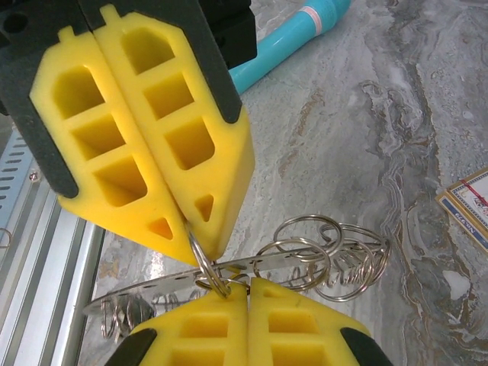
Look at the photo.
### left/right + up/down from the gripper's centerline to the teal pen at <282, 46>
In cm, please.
4.3cm to the right, then 6.9cm up

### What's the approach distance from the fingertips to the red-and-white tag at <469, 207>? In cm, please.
13.6cm

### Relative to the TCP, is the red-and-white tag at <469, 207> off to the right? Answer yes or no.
Yes

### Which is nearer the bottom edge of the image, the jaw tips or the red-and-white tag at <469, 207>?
The jaw tips

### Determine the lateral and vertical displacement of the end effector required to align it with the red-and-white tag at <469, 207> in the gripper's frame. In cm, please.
17.9cm to the right, then 4.6cm down

